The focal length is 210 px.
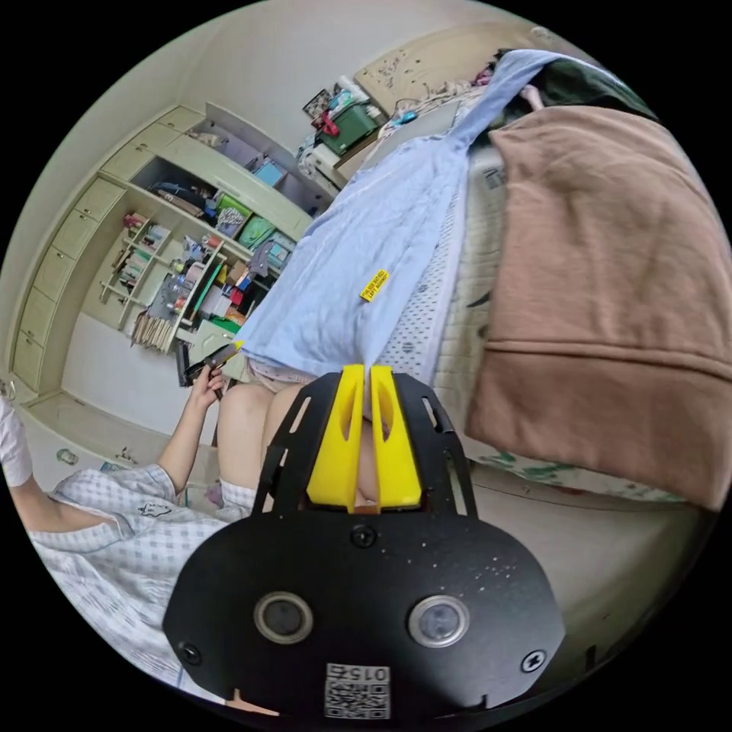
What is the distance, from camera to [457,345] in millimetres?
167

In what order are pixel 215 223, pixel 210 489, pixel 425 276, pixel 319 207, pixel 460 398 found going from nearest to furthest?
pixel 460 398 < pixel 425 276 < pixel 210 489 < pixel 215 223 < pixel 319 207

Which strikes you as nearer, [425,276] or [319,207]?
[425,276]

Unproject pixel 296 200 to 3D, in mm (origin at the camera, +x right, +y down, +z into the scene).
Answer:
(-929, -2298, 2299)

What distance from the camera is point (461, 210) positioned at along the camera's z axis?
0.21 meters

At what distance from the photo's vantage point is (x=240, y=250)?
1829mm

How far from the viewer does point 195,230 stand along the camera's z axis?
1537 mm

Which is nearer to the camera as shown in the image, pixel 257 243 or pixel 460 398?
pixel 460 398

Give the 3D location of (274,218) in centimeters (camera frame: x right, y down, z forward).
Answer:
(-104.5, -172.8, 197.5)

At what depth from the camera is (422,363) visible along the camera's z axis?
181 mm

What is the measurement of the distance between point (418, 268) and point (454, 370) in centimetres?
11.8

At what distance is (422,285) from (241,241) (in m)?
2.57

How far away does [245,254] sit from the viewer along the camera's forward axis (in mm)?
1878

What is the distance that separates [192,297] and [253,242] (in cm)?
89.5

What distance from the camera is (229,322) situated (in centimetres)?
202.8

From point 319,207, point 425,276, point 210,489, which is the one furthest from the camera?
point 319,207

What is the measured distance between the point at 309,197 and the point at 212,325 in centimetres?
216.1

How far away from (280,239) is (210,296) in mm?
1034

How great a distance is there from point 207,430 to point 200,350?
1.15 metres

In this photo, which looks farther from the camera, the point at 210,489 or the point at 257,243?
the point at 257,243

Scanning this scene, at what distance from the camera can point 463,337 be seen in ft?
0.54

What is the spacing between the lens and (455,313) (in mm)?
176

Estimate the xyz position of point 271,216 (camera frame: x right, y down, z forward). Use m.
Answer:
(-1.069, -1.750, 1.952)
